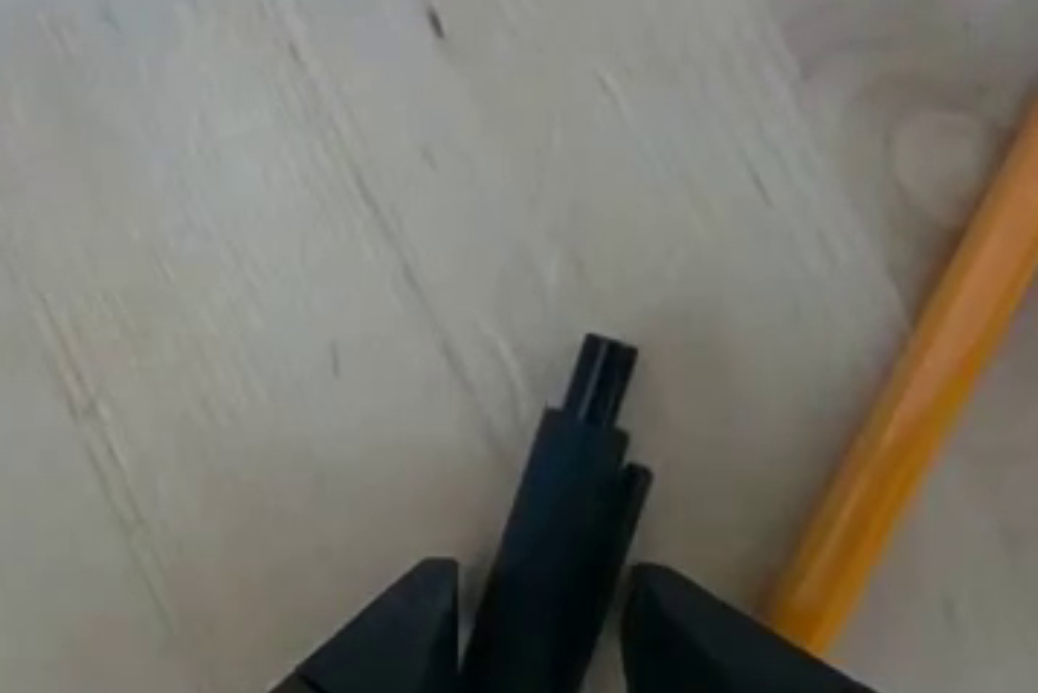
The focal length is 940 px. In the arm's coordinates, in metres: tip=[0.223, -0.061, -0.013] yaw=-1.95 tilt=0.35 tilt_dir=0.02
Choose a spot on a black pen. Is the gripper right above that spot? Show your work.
Black pen: pixel (546, 569)
Going straight down, the gripper lands at: (547, 610)
Error right in the image ≈ 0.000 m
Error up in the image ≈ 0.005 m
Image right, in the arm's axes = (cos(yaw), sin(yaw)) = (cos(-1.95), sin(-1.95)) = (-0.370, -0.929)
Image up, in the arm's axes = (-sin(yaw), cos(yaw)) = (0.929, -0.370)
Move = error right * image right + error up * image up = 0.000 * (-0.370, -0.929) + 0.005 * (0.929, -0.370) = (0.005, -0.002) m
New position = tip + move = (0.223, -0.061) + (0.005, -0.002) = (0.228, -0.063) m
Distance to move = sqrt(0.005^2 + (-0.002)^2) = 0.005 m
Lined up (within 0.02 m)? 0.005 < 0.02, so yes
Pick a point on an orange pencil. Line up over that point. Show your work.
Orange pencil: pixel (917, 421)
Going straight down, the gripper lands at: (547, 610)
Error right in the image ≈ 0.039 m
Error up in the image ≈ 0.021 m
Image right, in the arm's axes = (cos(yaw), sin(yaw)) = (cos(-1.95), sin(-1.95)) = (-0.370, -0.929)
Image up, in the arm's axes = (-sin(yaw), cos(yaw)) = (0.929, -0.370)
Move = error right * image right + error up * image up = 0.039 * (-0.370, -0.929) + 0.021 * (0.929, -0.370) = (0.005, -0.044) m
New position = tip + move = (0.223, -0.061) + (0.005, -0.044) = (0.228, -0.105) m
Distance to move = sqrt(0.005^2 + (-0.044)^2) = 0.044 m
Lined up to begin with (within 0.02 m)? 0.044 >= 0.02, so no
